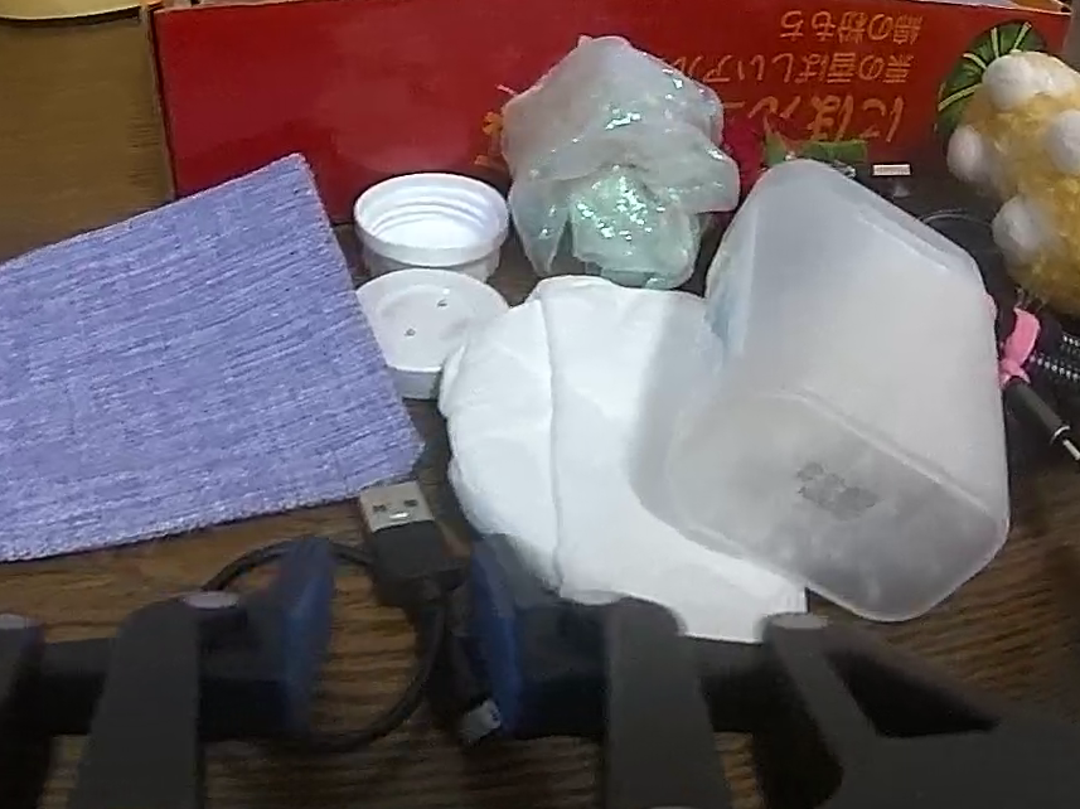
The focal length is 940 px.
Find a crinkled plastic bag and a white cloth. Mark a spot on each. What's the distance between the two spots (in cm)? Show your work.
Crinkled plastic bag: pixel (615, 161), depth ≈ 20.7 cm
White cloth: pixel (560, 395), depth ≈ 18.5 cm
Difference across the image ≈ 5.4 cm
Depth difference = 20.7 − 18.5 = 2.2 cm
Straight-line distance = √(difference across the image² + depth difference²) = √(5.4² + 2.2²) = 5.8 cm
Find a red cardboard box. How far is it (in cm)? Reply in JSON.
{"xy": [357, 20], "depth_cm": 23.1}
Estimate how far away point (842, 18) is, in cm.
25.7
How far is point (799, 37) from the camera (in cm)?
25.9
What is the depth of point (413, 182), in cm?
25.9
